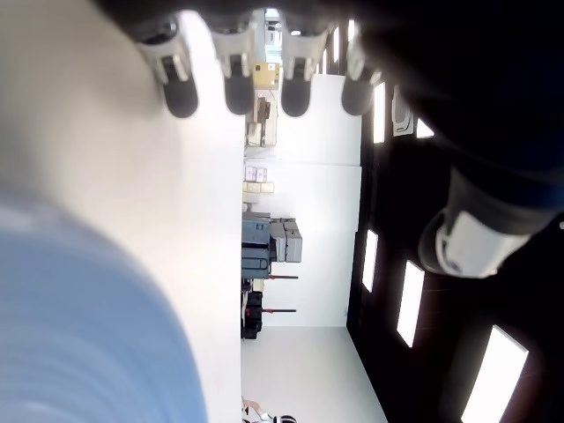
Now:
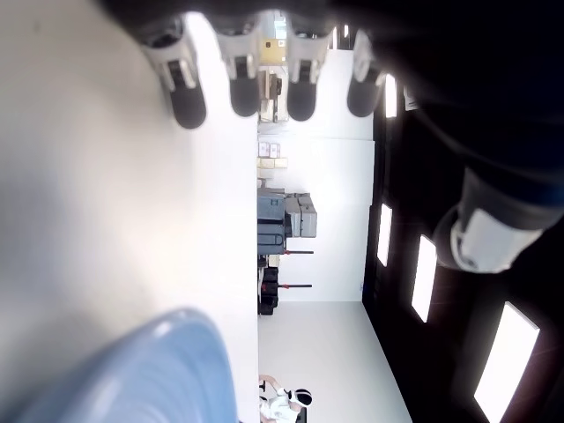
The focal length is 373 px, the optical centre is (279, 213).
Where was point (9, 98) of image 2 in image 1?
out of view
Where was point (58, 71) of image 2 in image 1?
out of view
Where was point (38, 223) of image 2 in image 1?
out of view
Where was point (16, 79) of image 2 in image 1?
out of view
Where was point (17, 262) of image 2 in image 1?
out of view
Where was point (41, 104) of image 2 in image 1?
out of view
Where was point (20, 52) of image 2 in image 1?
out of view
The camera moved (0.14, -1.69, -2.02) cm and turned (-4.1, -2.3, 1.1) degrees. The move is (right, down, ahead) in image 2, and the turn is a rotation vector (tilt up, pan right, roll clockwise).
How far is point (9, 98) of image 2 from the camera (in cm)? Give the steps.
Match in image 1: out of view, so can't triangulate
Depth by eye ≈ 4.1 cm
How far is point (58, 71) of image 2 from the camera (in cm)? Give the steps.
Match in image 1: out of view, so can't triangulate
Depth by eye ≈ 5.3 cm
